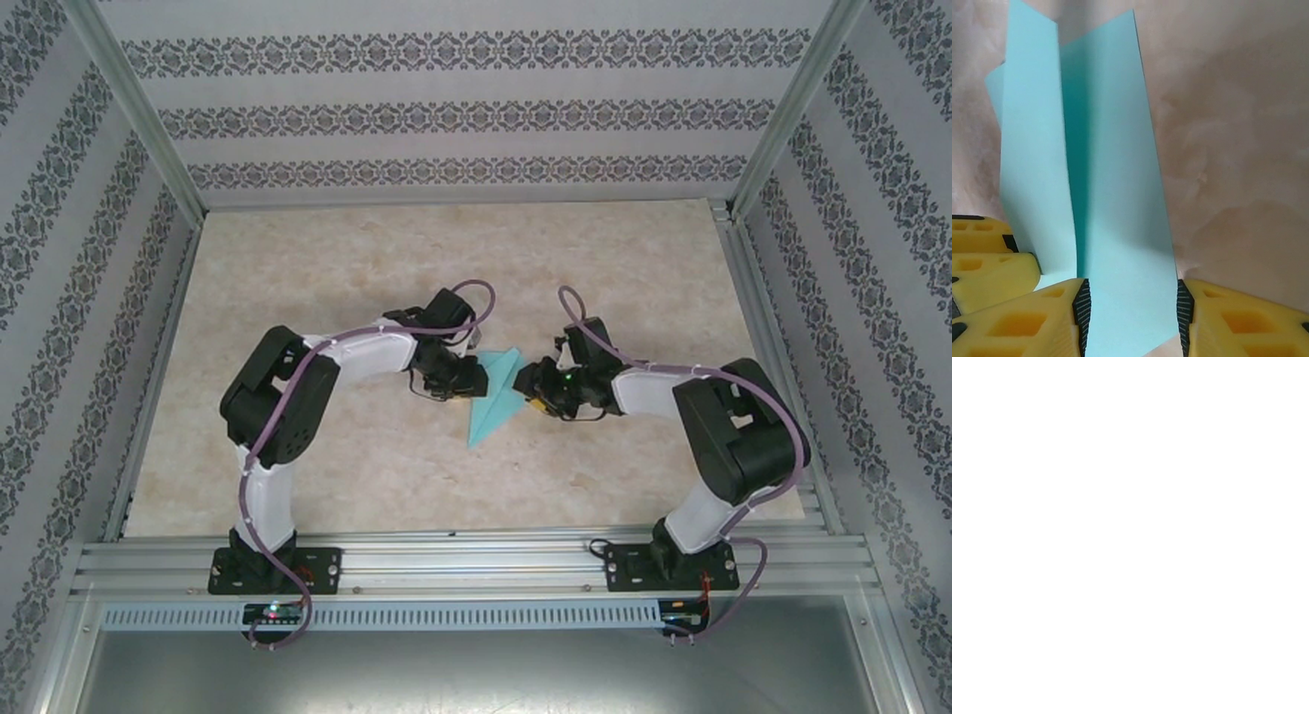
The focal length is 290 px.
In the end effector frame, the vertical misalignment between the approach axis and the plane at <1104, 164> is 0.033 m up.
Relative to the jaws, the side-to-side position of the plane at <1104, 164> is 0.011 m left.
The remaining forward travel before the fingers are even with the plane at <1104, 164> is 0.026 m.
